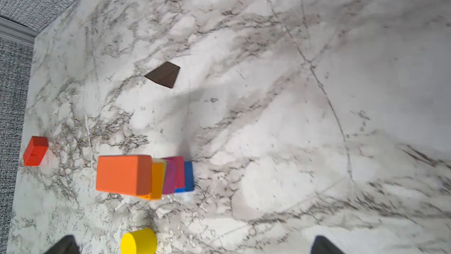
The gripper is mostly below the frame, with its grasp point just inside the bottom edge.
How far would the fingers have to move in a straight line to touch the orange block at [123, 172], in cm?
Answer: Around 11.6 centimeters, I'd say.
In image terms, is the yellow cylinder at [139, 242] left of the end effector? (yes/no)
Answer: Yes
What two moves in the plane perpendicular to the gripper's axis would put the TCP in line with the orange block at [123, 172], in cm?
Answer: It's 5.7 centimeters to the left and 3.9 centimeters down.
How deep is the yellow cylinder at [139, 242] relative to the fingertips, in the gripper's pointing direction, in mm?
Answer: I'd say 117 millimeters.
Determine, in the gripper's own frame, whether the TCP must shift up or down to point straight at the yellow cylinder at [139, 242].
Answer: Go down.
